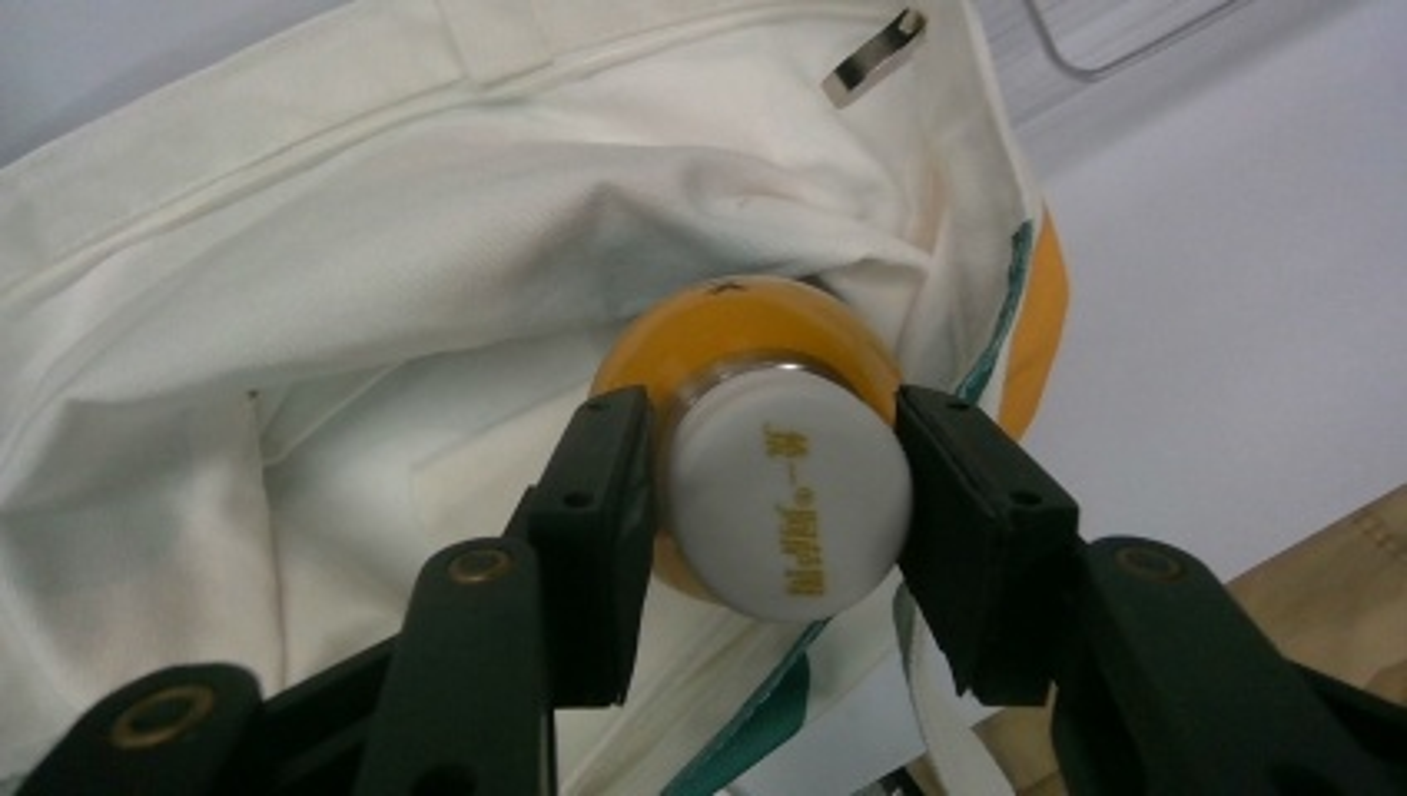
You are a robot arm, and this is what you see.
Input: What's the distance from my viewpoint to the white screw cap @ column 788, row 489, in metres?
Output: The depth is 0.089 metres.
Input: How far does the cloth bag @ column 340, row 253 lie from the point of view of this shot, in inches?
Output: Roughly 6.0 inches.
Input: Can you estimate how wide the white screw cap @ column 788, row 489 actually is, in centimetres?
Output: Best guess: 3.0 centimetres.
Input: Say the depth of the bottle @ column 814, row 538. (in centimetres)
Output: That's 8.9 centimetres.
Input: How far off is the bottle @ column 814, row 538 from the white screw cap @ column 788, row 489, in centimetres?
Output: Estimated: 0.7 centimetres.
